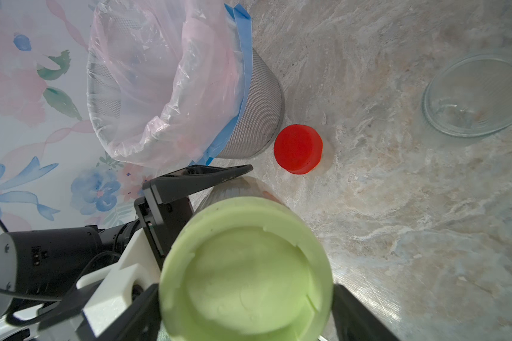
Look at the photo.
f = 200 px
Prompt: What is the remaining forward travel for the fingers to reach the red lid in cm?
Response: 22.4 cm.

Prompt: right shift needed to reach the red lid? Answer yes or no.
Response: Yes.

